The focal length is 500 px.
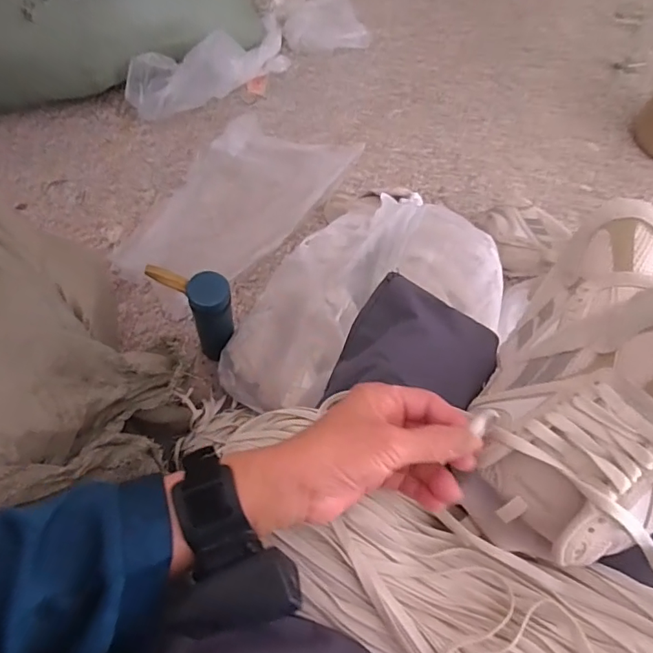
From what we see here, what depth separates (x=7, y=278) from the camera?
1.961 feet

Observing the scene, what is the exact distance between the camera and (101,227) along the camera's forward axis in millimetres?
973

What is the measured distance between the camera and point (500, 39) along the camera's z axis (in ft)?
4.51

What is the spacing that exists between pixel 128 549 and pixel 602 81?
1.54 metres

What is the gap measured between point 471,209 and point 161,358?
732 millimetres

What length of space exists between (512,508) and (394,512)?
81 mm

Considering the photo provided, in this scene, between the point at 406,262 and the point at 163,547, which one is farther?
the point at 406,262

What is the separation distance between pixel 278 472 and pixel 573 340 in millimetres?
217

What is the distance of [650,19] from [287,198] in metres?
1.18

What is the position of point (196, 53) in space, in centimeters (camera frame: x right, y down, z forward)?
(-26.1, -54.6, 101.2)

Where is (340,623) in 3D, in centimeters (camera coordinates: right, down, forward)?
(0.9, 20.1, 33.4)

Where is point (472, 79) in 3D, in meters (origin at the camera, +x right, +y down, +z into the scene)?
(0.357, -0.607, 1.280)

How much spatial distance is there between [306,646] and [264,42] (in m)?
1.21

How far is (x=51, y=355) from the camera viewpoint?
543 millimetres

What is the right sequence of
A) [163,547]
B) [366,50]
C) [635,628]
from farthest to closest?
[366,50] → [635,628] → [163,547]

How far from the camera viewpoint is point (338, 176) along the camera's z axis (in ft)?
3.59

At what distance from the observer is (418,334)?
16.09 inches

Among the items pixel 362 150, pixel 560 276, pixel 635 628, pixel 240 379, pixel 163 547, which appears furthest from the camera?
pixel 362 150

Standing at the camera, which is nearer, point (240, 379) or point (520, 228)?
point (240, 379)

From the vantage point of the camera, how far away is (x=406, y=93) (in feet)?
4.07

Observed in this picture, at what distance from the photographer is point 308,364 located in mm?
741

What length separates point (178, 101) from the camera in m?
1.09

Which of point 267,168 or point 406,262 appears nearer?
point 406,262
